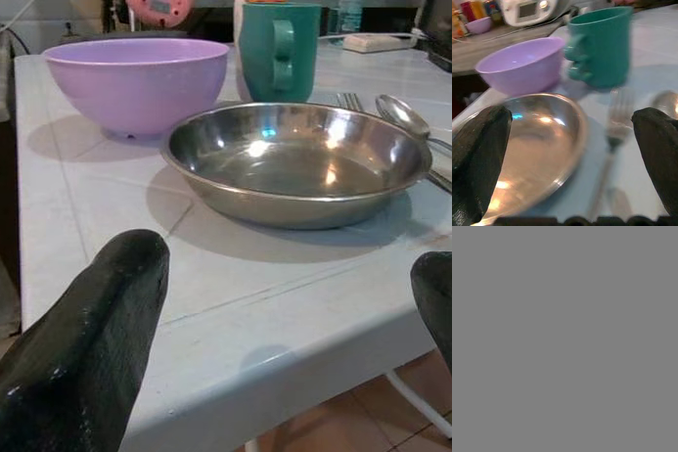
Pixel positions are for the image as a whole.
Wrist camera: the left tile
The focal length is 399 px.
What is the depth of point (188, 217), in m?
0.218
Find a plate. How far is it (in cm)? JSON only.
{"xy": [294, 162], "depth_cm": 26.7}
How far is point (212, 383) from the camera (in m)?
0.132
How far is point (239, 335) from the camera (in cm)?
15.0
